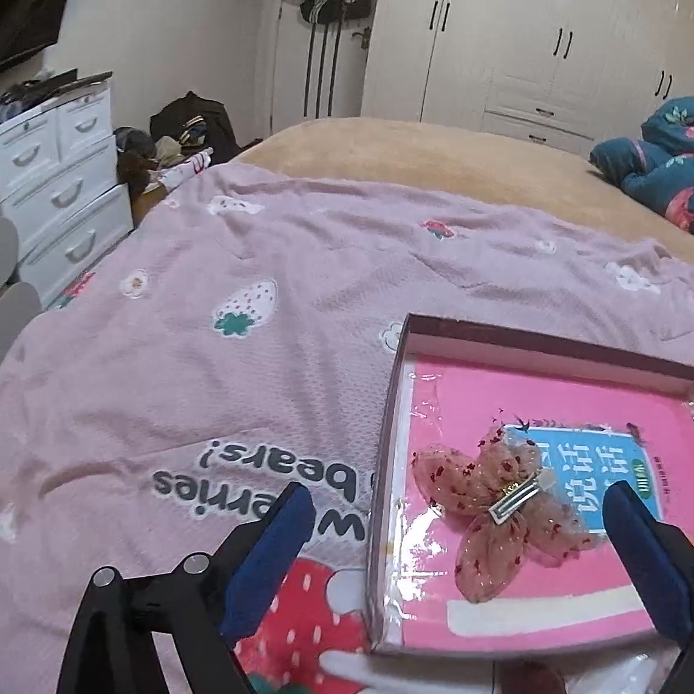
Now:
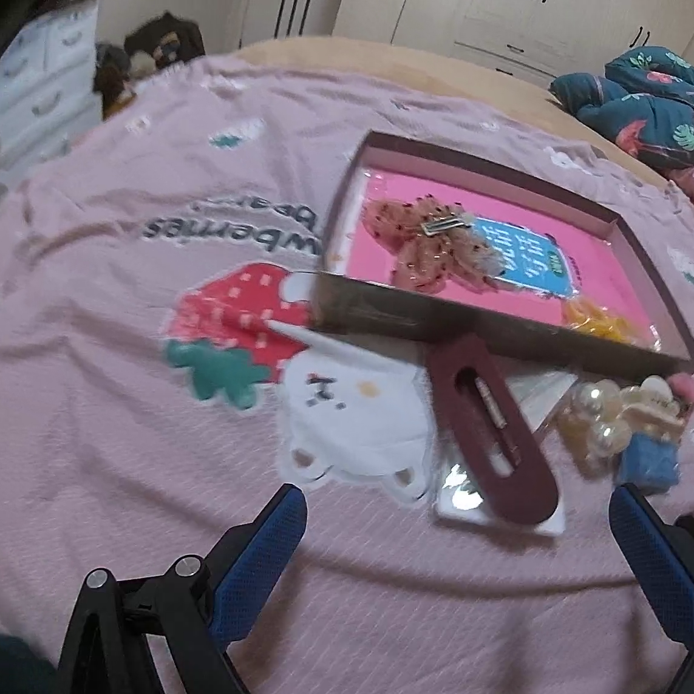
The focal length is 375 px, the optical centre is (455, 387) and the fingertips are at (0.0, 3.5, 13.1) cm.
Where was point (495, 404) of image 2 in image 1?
out of view
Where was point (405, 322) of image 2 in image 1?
[475, 655]
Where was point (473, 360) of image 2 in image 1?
out of view
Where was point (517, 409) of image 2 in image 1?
out of view
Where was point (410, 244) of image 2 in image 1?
[477, 534]
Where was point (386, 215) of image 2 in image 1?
[443, 481]
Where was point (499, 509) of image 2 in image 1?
out of view
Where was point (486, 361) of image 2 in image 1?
out of view
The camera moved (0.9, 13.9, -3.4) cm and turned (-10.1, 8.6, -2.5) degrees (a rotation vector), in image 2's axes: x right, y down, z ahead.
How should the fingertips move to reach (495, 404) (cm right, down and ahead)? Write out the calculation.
Same point in image 1: out of view, so can't triangulate
Depth ≈ 17.0 cm
Right of the camera = (x − centre x) × depth / focal length = (495 − 455) × 17.0 / 375 = 1.8 cm
Down from the camera = (y − centre y) × depth / focal length = (404 − 387) × 17.0 / 375 = 0.8 cm
Offset = (right, down, depth) − fingertips = (1.8, 0.8, 17.0) − (0.0, 3.5, 13.1) = (1.8, -2.7, 3.9) cm
Between the fingers? no
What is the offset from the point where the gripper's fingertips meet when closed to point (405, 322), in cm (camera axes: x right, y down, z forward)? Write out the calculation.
Same point in image 1: (475, 655)
Lens distortion: too large to triangulate
Depth ≈ 20.2 cm
Right of the camera = (x − centre x) × depth / focal length = (405 − 455) × 20.2 / 375 = -2.7 cm
Down from the camera = (y − centre y) × depth / focal length = (322 − 387) × 20.2 / 375 = -3.5 cm
Offset = (right, down, depth) − fingertips = (-2.7, -3.5, 20.2) − (0.0, 3.5, 13.1) = (-2.7, -7.0, 7.1) cm
Between the fingers? no
